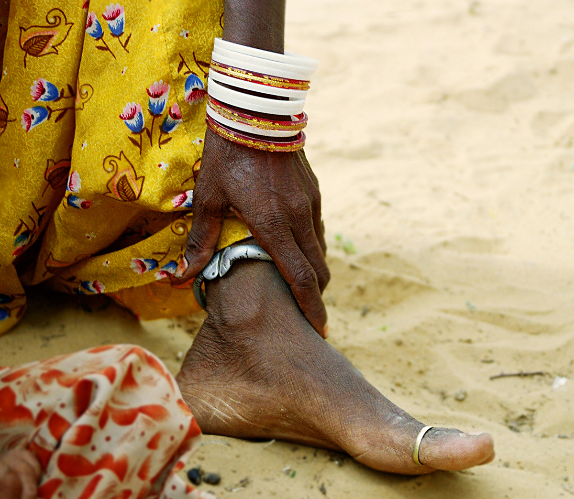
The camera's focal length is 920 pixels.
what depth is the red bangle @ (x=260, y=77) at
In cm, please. Roughly 61.9 centimetres.
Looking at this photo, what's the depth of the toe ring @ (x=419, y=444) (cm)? It's about 60.1 centimetres away.
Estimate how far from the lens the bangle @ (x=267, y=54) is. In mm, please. Estimated at 620 millimetres.
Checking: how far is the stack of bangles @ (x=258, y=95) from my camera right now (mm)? Close to 635 millimetres.
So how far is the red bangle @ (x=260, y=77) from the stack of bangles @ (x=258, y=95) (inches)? I'd say 0.7 inches.
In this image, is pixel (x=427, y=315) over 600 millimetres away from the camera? Yes
